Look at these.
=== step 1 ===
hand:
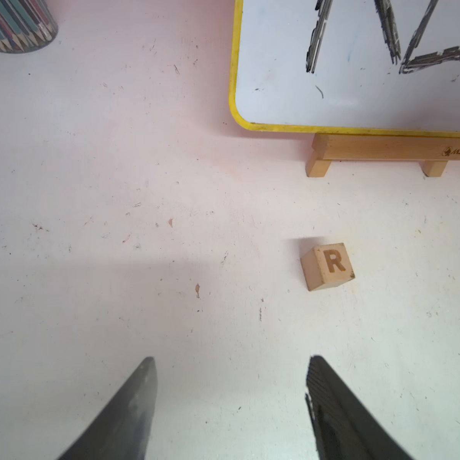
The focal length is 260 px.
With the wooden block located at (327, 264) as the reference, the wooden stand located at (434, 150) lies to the right in the picture.
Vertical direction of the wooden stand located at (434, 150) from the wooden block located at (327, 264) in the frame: up
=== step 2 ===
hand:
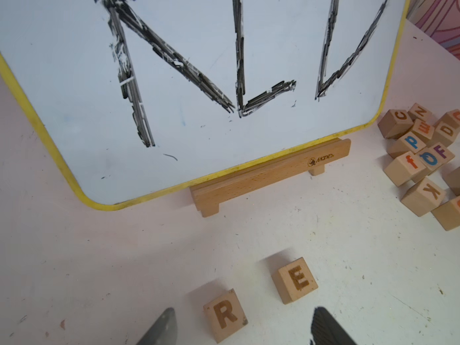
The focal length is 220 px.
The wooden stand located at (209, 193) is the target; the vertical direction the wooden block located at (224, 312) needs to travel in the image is up.
